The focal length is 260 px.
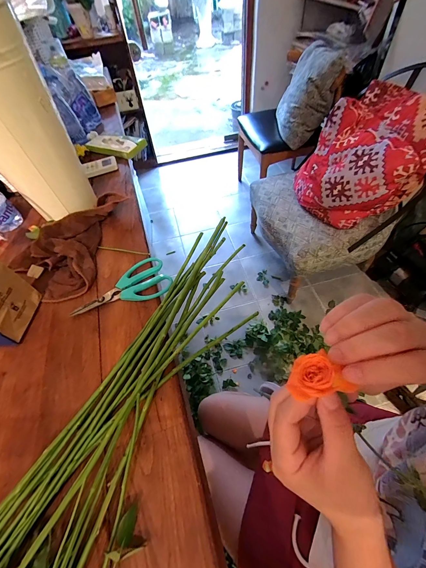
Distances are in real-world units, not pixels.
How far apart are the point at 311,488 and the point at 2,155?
665 millimetres

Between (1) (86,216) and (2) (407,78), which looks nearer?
(1) (86,216)

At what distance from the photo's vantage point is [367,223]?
1.030m

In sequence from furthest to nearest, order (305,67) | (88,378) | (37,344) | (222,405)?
1. (305,67)
2. (222,405)
3. (37,344)
4. (88,378)

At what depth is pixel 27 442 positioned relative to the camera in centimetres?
34.2

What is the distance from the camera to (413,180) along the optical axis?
92.1 centimetres

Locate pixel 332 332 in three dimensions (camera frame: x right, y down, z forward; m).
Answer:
(0.092, 0.037, 0.196)

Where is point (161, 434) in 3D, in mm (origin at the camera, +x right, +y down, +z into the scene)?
(-67, 195, 335)

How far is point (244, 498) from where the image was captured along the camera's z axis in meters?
0.515

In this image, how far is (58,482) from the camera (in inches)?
11.59

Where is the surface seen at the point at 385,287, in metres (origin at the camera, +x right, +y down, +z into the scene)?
(0.849, 0.016, 1.253)

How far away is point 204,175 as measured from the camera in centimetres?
203.6

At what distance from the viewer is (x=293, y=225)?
42.43 inches

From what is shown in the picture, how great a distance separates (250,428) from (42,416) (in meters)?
0.413

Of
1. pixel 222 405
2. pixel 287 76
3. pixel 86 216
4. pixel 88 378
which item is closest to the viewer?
pixel 88 378

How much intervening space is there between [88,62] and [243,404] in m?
1.694

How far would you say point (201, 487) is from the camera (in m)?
0.302

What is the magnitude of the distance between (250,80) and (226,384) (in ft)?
7.016

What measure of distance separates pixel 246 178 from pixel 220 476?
187.7 centimetres

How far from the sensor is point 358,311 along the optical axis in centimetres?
18.3

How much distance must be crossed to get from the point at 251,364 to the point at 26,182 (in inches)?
38.60

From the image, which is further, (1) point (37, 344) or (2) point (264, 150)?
(2) point (264, 150)

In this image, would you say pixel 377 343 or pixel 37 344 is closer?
pixel 377 343
